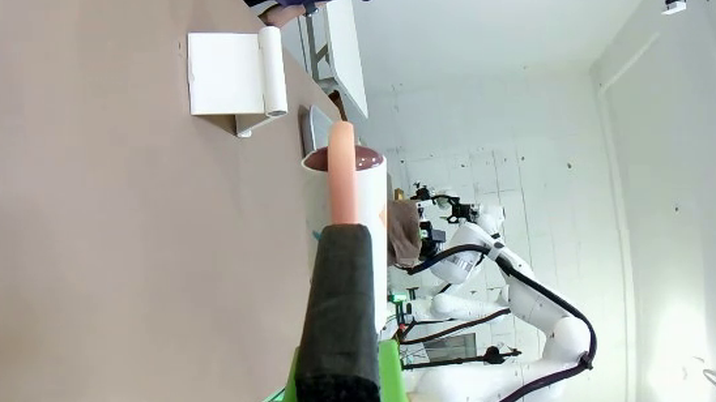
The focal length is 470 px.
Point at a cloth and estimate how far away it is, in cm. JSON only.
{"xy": [403, 213], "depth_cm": 104.3}
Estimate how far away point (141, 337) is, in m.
0.371
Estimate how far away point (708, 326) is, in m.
2.063
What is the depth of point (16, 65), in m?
0.246
